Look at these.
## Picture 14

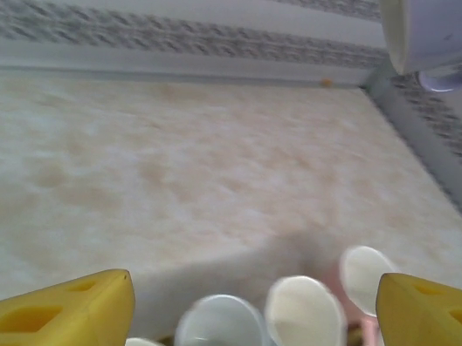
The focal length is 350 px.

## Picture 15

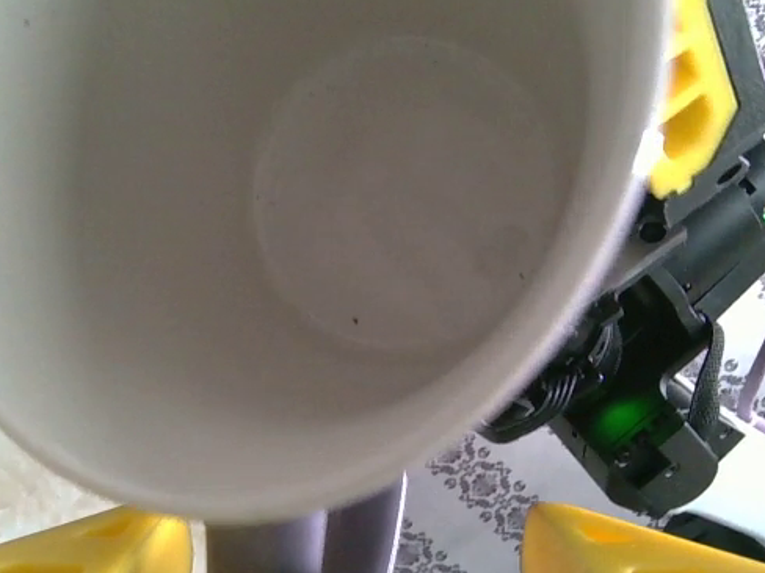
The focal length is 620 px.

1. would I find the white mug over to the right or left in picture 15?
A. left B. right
A. left
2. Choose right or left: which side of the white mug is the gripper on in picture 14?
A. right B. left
B. left
